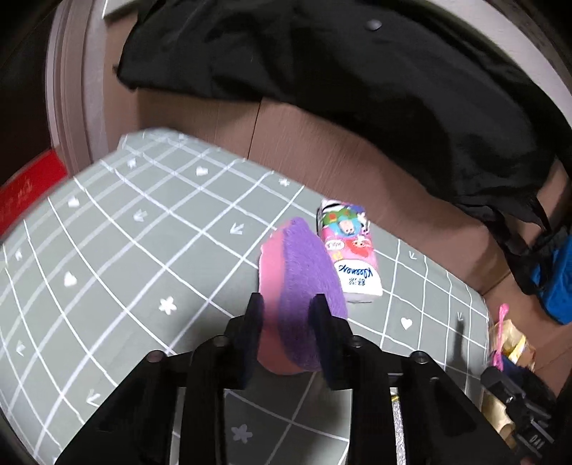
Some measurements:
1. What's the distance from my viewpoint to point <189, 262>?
171mm.
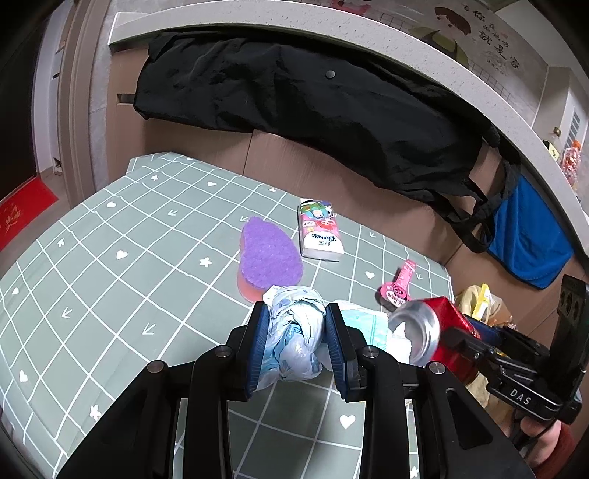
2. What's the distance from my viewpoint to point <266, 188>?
386mm.
